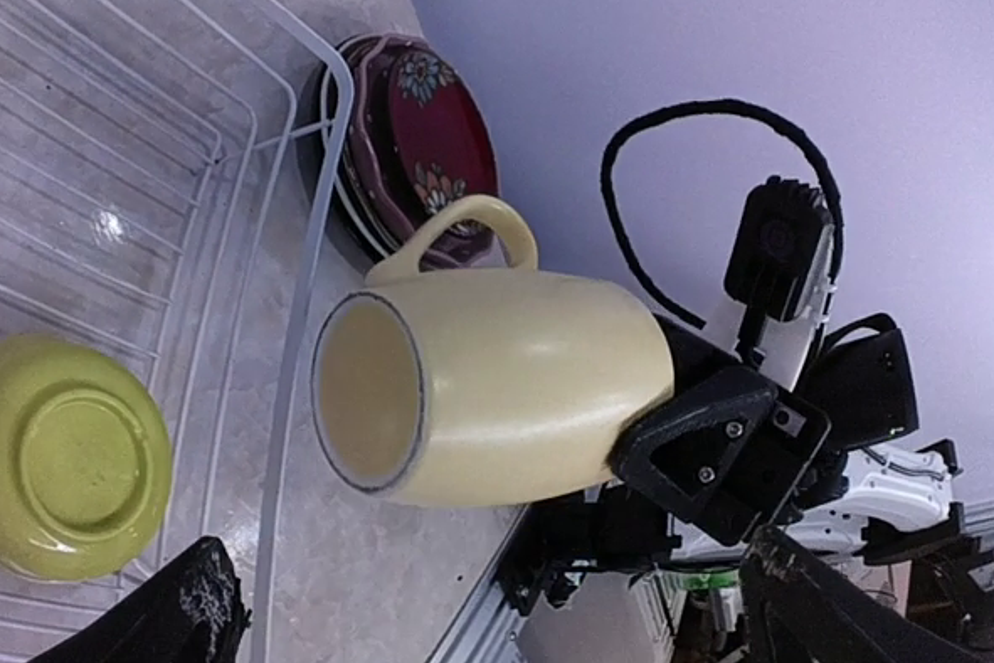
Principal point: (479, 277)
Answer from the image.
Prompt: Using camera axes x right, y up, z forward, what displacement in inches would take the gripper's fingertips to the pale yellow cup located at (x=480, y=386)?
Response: (0.0, 0.9, 2.2)

